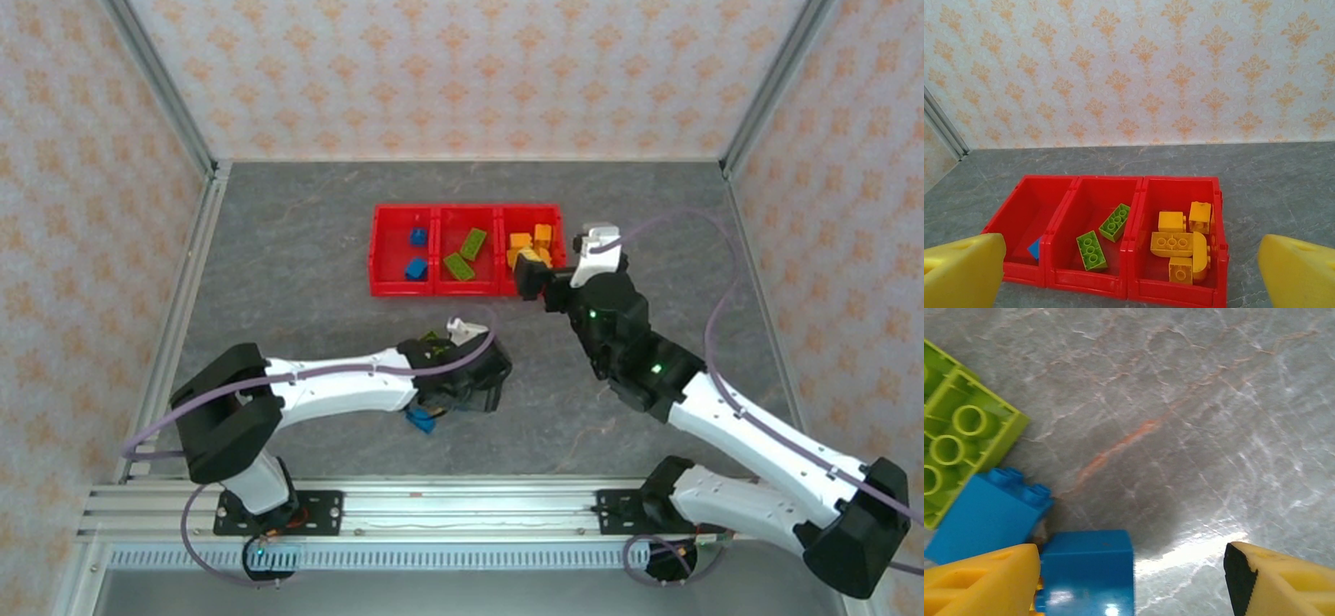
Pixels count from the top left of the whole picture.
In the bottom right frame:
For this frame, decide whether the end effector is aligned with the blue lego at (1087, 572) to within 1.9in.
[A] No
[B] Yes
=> [B]
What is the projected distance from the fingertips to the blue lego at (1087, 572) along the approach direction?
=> 6mm
